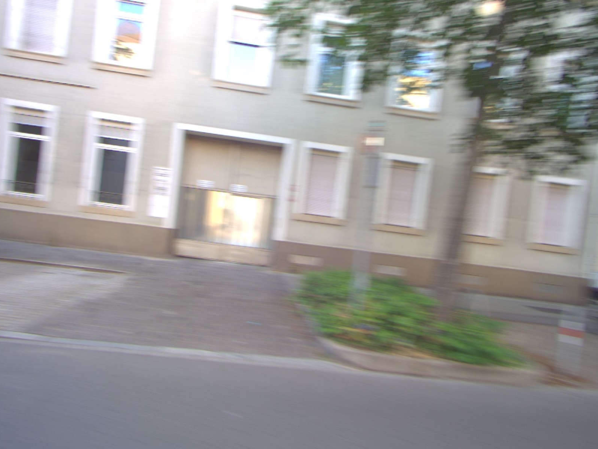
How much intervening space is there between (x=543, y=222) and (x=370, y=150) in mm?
9982

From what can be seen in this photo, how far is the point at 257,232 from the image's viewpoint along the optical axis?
1149cm

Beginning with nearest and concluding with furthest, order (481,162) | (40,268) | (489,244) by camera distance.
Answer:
(481,162) < (40,268) < (489,244)

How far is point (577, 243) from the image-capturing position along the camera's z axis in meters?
12.3

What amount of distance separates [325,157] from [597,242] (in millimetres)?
9045

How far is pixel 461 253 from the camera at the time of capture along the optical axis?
217 inches

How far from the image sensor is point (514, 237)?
12.0m

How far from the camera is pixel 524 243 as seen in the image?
1201cm

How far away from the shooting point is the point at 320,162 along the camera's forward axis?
11.3 m

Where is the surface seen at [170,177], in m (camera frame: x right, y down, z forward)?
(-3.77, -1.31, 10.61)

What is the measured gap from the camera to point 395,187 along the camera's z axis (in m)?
11.6

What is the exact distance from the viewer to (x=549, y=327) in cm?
890

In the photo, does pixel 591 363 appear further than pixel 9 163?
No

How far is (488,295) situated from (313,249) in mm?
5658

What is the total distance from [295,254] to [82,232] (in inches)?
243

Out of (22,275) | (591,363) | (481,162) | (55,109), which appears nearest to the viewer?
(481,162)

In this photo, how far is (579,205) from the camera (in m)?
12.3

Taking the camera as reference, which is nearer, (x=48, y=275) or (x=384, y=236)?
(x=48, y=275)

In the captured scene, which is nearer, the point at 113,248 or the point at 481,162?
the point at 481,162

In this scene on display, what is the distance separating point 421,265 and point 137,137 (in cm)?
920

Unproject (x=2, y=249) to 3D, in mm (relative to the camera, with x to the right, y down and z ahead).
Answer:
(-7304, 592, 8634)

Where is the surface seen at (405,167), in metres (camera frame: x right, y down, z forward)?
(3.26, -1.69, 11.64)

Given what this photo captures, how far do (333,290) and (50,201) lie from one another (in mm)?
8624
